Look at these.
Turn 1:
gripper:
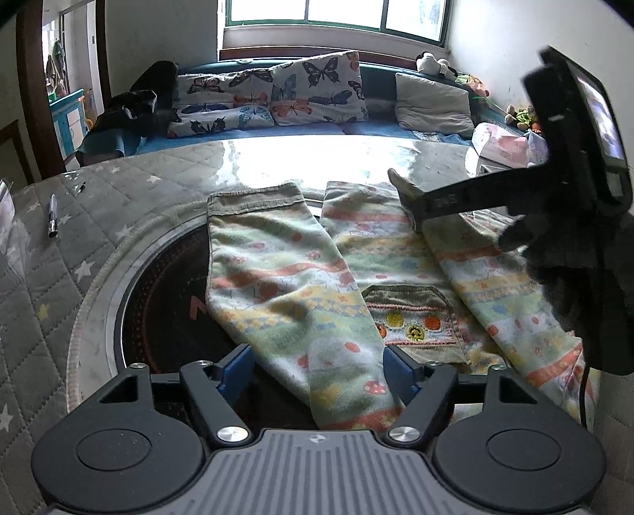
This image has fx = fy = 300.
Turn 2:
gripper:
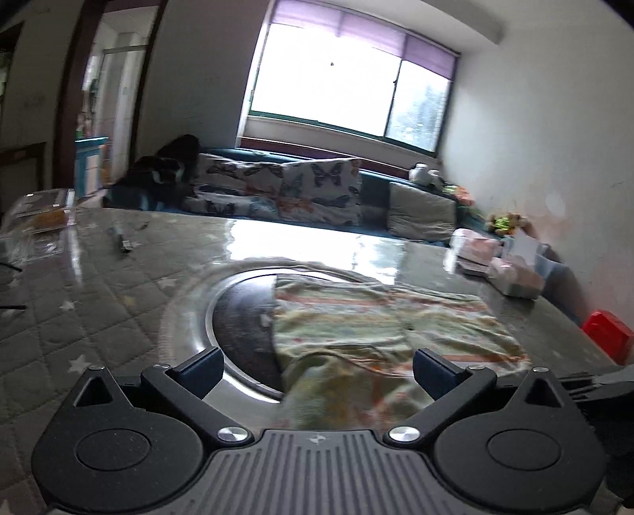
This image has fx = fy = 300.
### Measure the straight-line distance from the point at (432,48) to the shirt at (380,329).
3.385 metres

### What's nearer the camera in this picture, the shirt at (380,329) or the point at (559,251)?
The shirt at (380,329)

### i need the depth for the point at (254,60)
1.613 metres

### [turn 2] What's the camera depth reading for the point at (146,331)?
0.246 metres

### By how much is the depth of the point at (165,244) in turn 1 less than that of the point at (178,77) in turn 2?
1.286 metres

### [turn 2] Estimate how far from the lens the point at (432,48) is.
2.264 metres

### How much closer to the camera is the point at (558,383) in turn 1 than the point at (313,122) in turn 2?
2.405 metres

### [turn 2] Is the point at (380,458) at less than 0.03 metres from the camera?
Nope

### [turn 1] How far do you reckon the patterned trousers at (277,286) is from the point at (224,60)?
1.997 metres

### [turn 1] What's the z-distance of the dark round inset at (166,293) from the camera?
0.210 metres

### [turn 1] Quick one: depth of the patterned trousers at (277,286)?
0.209 metres

